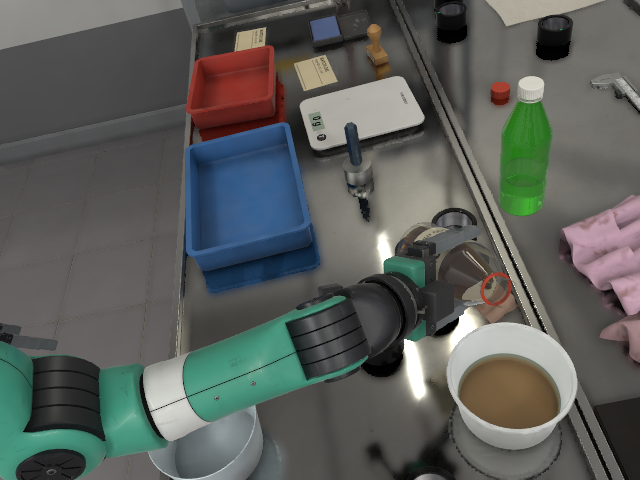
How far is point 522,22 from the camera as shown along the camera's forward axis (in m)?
1.320

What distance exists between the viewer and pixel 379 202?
102.2 cm

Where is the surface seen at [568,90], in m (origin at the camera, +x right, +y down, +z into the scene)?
(0.465, -0.280, 1.134)

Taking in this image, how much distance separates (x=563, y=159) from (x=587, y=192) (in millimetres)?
85

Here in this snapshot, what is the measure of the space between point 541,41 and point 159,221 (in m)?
1.496

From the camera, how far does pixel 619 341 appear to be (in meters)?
0.773

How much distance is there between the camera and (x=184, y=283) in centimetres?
97.6

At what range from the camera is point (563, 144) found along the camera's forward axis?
3.402ft

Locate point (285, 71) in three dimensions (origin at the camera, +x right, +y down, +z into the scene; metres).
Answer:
(-0.077, -0.378, 1.358)

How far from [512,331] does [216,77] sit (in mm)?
936

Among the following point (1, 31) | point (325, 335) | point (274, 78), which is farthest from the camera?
point (1, 31)

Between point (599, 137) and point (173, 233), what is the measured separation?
1.547 m

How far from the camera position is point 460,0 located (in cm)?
139.2

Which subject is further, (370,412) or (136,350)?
(136,350)

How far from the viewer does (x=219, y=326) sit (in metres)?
0.904

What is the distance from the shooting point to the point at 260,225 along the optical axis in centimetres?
103.0

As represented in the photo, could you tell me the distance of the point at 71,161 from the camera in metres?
2.625

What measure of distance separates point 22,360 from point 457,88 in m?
0.975

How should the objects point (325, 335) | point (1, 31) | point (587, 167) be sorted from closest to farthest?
point (325, 335), point (587, 167), point (1, 31)

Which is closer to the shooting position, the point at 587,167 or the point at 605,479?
the point at 605,479

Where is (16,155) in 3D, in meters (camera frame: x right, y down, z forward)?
(-1.338, -0.372, 2.671)

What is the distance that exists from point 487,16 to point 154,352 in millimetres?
1314

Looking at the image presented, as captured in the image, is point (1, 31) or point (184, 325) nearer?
point (184, 325)
